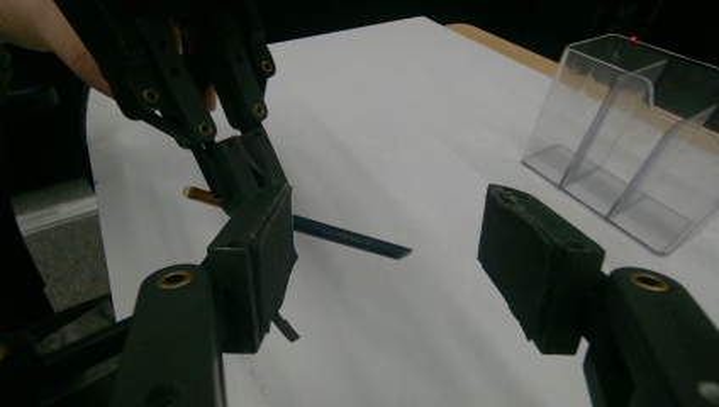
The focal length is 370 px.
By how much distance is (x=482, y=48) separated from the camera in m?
0.521

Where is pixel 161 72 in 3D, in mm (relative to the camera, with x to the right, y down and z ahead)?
(-73, -48, 135)

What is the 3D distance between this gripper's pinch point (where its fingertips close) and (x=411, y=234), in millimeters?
152

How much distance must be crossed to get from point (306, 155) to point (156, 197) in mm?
122

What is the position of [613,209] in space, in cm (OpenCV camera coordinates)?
(18.4, 0.5, 26.6)

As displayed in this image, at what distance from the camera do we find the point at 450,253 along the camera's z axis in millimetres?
250

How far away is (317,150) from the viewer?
0.329m

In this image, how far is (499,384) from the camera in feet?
0.619

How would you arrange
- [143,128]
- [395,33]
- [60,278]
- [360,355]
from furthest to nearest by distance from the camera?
1. [60,278]
2. [395,33]
3. [143,128]
4. [360,355]

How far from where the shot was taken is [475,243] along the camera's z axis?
10.12 inches

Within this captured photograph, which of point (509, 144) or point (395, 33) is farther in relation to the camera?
point (395, 33)

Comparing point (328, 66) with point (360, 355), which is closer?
point (360, 355)

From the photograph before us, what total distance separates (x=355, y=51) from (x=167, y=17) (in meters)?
0.385

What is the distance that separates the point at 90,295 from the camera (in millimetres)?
815

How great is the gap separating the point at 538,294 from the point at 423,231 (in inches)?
7.45

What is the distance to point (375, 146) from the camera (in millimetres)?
337

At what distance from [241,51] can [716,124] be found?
0.296 meters

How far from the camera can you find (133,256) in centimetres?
23.8

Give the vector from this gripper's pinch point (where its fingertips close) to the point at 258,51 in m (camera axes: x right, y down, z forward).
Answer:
(-0.055, -0.076, 0.055)

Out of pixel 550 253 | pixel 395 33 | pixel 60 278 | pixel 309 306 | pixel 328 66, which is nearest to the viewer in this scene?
pixel 550 253

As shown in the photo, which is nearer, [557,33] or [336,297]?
[336,297]

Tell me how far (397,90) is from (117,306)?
1.095 ft

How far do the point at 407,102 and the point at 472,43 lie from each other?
0.216 meters

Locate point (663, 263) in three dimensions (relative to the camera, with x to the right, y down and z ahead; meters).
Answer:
(0.207, 0.041, 0.249)

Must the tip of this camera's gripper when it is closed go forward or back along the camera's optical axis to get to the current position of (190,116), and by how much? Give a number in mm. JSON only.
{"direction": "forward", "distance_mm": 31}

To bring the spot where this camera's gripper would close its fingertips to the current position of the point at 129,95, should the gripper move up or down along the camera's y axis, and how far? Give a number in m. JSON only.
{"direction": "up", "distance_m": 0.046}

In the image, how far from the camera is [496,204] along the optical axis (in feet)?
0.297
